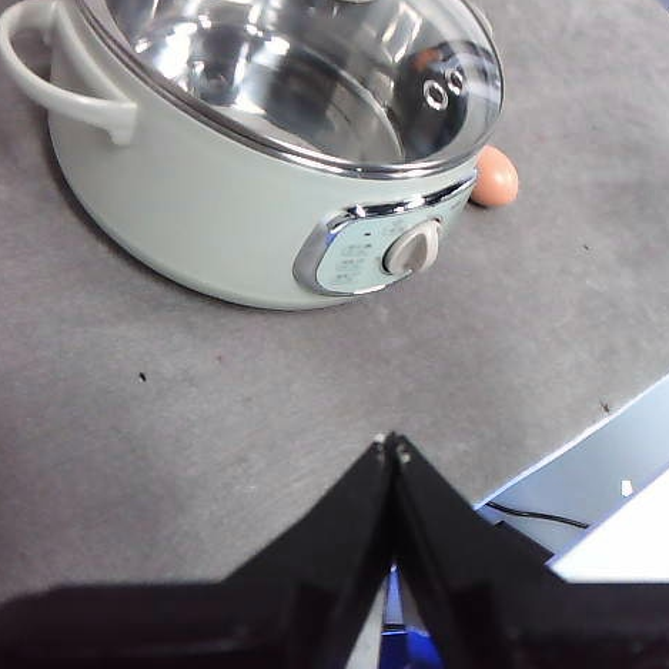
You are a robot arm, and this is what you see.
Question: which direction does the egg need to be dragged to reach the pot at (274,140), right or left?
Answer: left

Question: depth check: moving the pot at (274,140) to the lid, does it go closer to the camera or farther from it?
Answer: farther

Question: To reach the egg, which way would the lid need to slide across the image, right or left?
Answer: right

